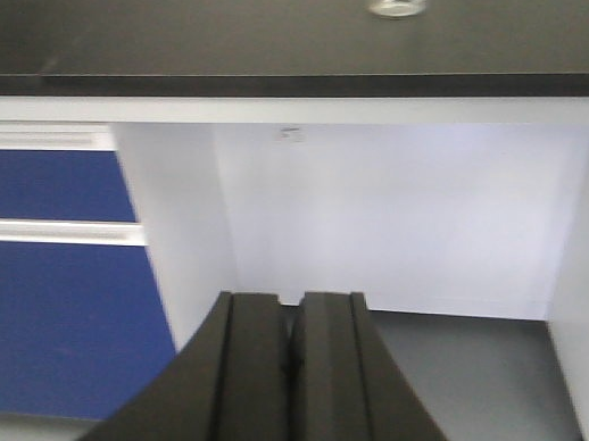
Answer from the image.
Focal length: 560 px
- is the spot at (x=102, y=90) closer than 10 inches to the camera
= no
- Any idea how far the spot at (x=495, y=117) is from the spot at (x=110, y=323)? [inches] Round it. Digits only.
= 24
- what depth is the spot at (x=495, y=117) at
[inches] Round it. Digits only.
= 21
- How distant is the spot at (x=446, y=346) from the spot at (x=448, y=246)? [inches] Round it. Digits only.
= 10
